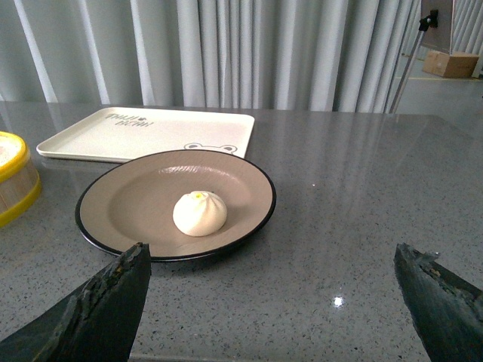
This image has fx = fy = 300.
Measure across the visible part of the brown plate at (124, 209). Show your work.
Real size: about 21.5 cm
Opposite edges: (75, 215), (276, 195)
Apparent size = sqrt((276 - 75)^2 + (215 - 195)^2) = 202 px
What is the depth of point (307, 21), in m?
0.701
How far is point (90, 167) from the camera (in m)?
0.505
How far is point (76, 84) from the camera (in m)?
0.827
